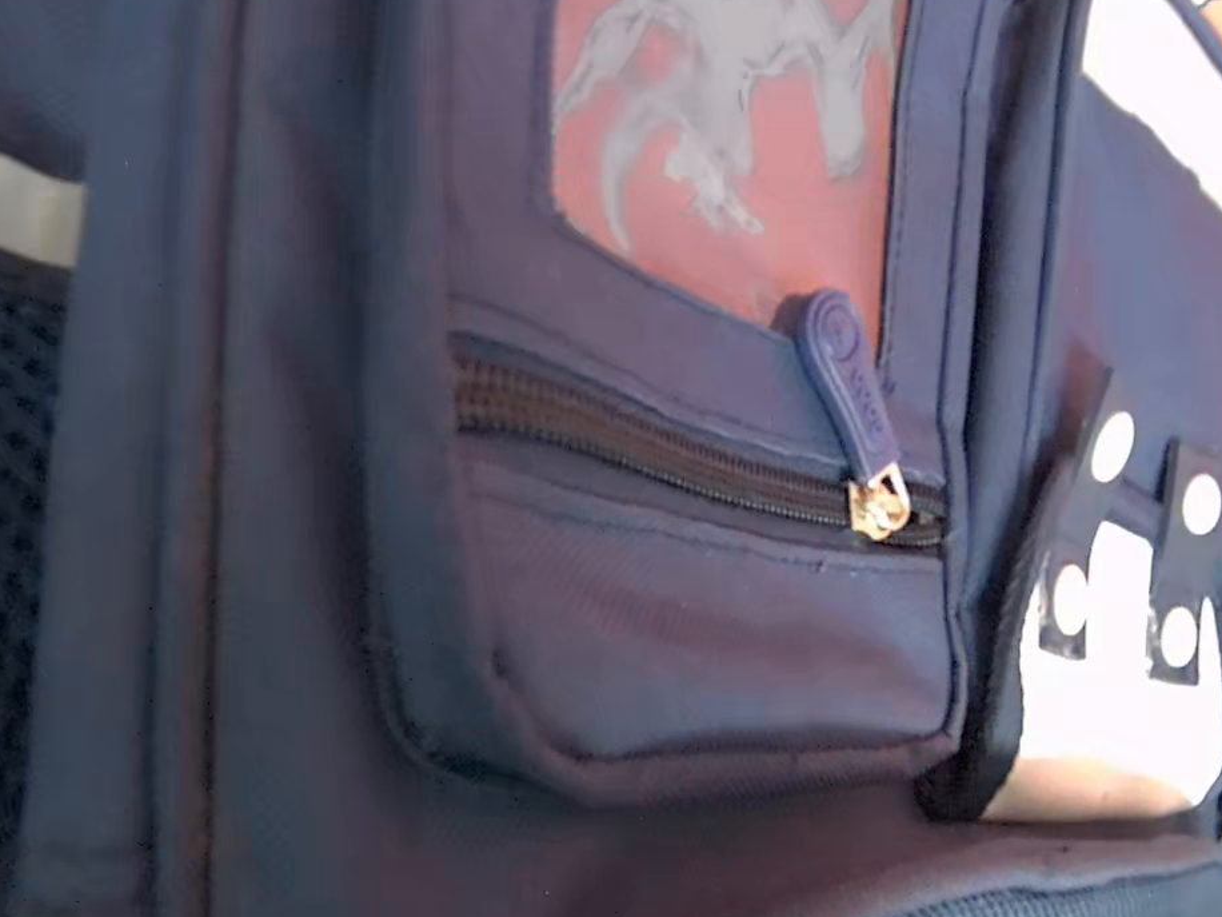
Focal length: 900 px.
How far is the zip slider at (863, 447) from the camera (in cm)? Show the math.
Real size ≈ 3.9 cm
Edge pixels: (819, 293), (889, 536)
Size in the image = √((889 - 819)² + (536 - 293)²) = 253 px
Distance = focal length · real size / size in the image = 900 · 3.9 / 253 = 13.9 cm
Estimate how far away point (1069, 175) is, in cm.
18.3
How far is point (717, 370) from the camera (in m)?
0.13
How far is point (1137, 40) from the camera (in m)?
0.21
